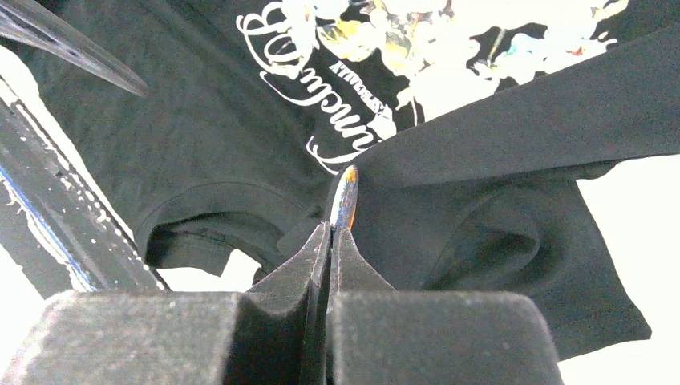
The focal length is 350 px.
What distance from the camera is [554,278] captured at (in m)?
0.223

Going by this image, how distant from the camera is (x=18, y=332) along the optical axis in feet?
1.137

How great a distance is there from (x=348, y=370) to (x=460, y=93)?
22.9cm

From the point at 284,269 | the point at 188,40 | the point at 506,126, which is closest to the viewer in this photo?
the point at 284,269

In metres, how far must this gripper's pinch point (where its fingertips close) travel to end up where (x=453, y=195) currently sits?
0.109

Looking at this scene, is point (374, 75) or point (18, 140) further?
point (18, 140)

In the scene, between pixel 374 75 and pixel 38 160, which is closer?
pixel 374 75

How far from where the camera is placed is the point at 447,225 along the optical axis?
233mm

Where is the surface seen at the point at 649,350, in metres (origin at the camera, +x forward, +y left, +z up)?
(0.222, -0.196, -0.103)

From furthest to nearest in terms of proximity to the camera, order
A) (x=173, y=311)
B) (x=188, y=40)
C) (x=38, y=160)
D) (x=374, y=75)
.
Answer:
(x=38, y=160), (x=188, y=40), (x=374, y=75), (x=173, y=311)

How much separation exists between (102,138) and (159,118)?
0.062 metres

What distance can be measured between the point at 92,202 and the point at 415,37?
309 millimetres

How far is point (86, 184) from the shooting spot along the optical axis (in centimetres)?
31.1

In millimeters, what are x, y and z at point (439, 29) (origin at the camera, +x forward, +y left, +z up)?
(229, -62, 107)

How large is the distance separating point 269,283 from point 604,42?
0.241m

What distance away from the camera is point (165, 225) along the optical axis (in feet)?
0.908

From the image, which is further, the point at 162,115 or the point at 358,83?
the point at 162,115

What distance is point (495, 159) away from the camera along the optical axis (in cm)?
18.7

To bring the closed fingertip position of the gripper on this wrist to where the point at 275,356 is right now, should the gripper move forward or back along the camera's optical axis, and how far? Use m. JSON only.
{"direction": "back", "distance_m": 0.099}

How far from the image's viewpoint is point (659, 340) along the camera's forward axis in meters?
0.221

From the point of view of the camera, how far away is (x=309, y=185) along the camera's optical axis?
256 mm

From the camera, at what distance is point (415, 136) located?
179mm

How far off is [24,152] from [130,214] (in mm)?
131

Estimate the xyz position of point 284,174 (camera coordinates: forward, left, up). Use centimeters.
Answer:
(26.1, 4.7, 1.2)

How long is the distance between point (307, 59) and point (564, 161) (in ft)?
0.587

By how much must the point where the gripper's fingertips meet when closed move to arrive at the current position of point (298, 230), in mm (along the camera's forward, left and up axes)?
(93, 27, -9)

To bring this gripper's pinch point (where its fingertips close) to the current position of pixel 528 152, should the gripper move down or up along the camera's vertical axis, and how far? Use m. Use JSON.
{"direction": "up", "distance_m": 0.039}
